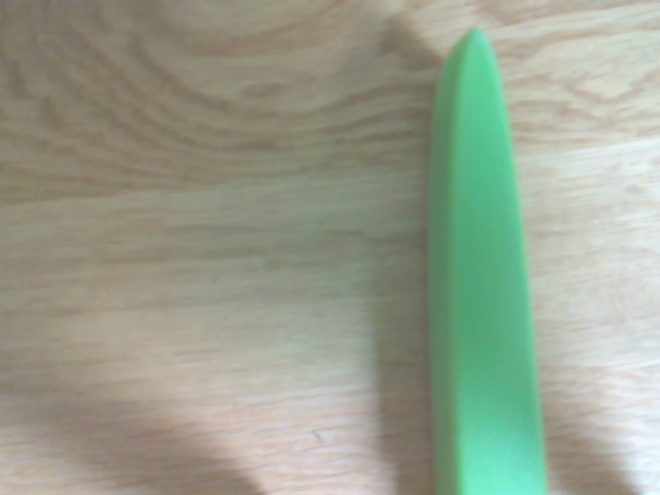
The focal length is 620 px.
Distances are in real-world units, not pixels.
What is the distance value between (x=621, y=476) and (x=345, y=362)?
68 millimetres

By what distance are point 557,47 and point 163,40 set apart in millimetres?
91

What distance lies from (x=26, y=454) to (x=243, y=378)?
0.170ft

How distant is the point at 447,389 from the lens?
0.124 metres

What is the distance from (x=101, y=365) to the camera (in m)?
0.144

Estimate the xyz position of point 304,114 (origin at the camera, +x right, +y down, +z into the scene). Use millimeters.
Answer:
(-6, -29, 145)

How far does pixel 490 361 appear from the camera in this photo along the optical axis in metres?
0.121

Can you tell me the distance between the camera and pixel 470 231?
0.403ft

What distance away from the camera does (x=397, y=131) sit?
14.5 centimetres

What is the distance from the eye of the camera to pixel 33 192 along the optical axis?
0.144 metres

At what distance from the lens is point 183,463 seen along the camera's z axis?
0.471ft

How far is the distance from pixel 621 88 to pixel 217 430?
122mm

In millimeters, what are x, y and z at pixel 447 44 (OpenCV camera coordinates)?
(27, -46, 146)

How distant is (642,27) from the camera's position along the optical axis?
146 millimetres

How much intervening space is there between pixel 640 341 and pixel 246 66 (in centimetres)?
11.1

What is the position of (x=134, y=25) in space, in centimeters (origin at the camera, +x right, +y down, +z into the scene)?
(-4.5, -5.0, 14.5)

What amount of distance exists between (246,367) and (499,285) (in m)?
0.060

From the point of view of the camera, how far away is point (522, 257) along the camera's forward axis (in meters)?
0.125
